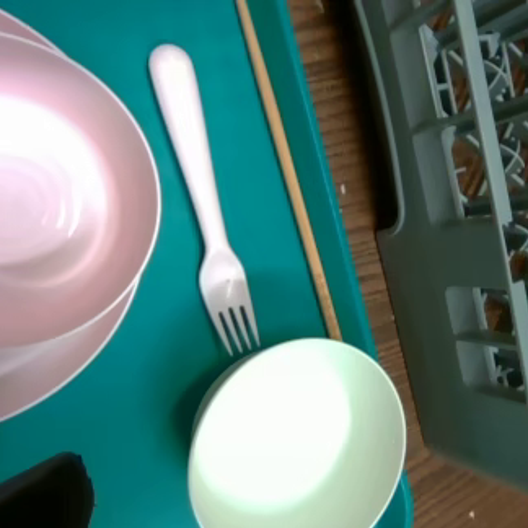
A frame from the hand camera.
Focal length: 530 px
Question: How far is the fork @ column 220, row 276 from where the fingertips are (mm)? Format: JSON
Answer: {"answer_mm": 200}

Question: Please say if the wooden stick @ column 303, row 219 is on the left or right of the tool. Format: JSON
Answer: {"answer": "left"}

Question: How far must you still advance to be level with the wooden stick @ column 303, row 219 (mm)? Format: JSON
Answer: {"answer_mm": 221}

